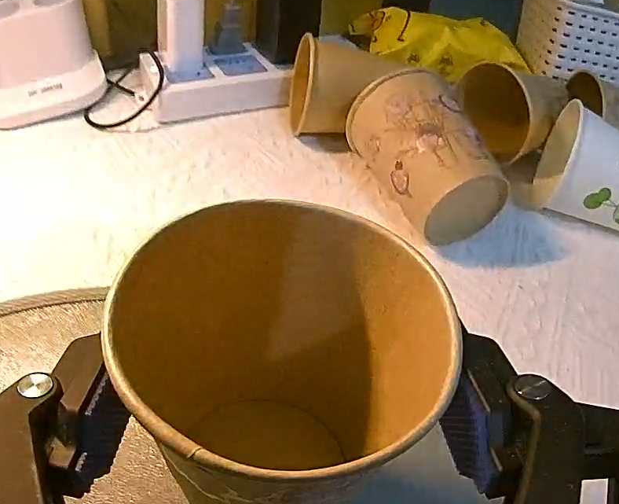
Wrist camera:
[request] What distance is pixel (565, 183) from the camera at? (Unit: centimeters)
[reply] 24.9 cm.
[request] What's the distance from my viewpoint to pixel (80, 363)? (Unit: centimeters)
[reply] That's 8.9 cm.
[request] Depth of pixel (264, 500) from the viewer? (Unit: centimeters)
[reply] Roughly 8.3 cm from the viewpoint.
[request] Order pixel (460, 290) and pixel (565, 423) by distance to the camera: which is closest?
[reply] Pixel (565, 423), by the look of it.
